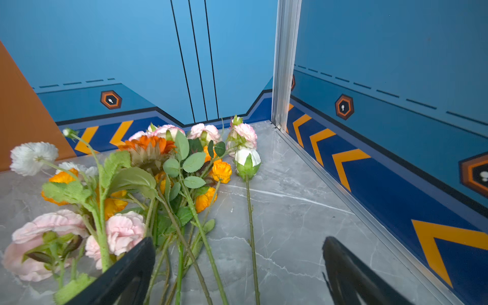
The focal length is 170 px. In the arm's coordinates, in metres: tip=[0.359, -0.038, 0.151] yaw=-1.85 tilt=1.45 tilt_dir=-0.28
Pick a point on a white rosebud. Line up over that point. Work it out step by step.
White rosebud: at (246, 158)
Spot straight below the gripper: below the image
Gap right in the image ≈ 0.015 m
Gap up in the image ≈ 0.206 m
Image right, in the arm's axes = (cos(yaw), sin(yaw)) = (cos(-1.85), sin(-1.85)) = (-0.276, -0.961)
Image up, in the arm's axes = (-sin(yaw), cos(yaw)) = (0.961, -0.276)
Move = gap right × image right + gap up × image up = 0.015 × (-0.276, -0.961) + 0.206 × (0.961, -0.276) = (0.194, -0.071) m
Target = tip + move = (0.359, -0.038) + (0.194, -0.071) = (0.553, -0.109) m
Length of the move = √(0.194² + (-0.071)²) = 0.207 m
Lined up already (within 0.02 m)? 0.207 ≥ 0.02, so no
